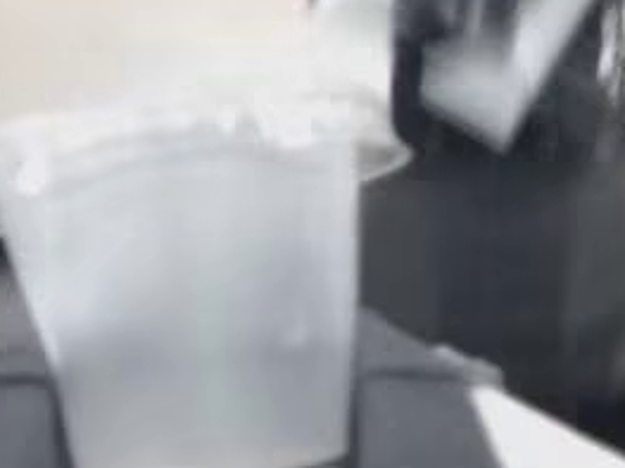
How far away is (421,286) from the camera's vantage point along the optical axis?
2.041 feet

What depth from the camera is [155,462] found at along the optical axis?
108 mm

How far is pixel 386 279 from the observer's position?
63.7cm

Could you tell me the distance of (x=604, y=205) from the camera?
0.600 m

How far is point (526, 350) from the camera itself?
613 millimetres

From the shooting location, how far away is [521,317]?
24.00 inches

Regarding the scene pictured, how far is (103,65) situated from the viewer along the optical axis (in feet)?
3.008
